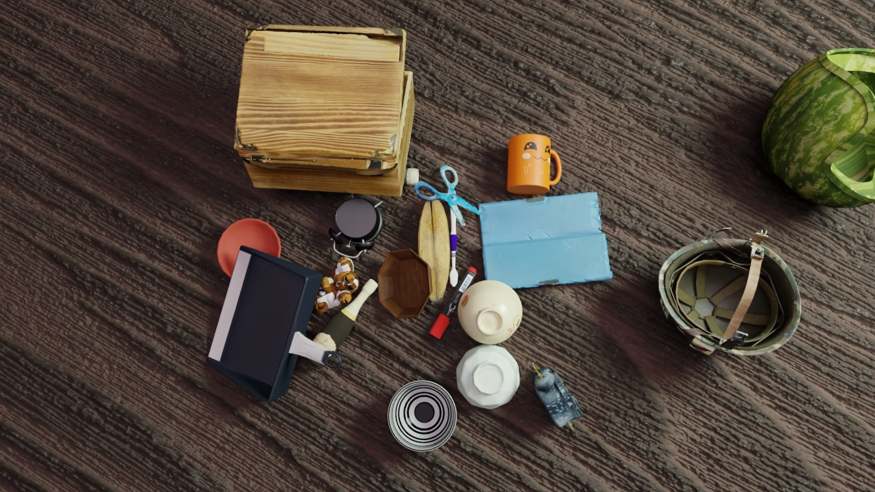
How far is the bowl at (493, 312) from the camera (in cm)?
111.5
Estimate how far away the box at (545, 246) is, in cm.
116.9
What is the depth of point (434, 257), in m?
1.15
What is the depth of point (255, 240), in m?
1.18
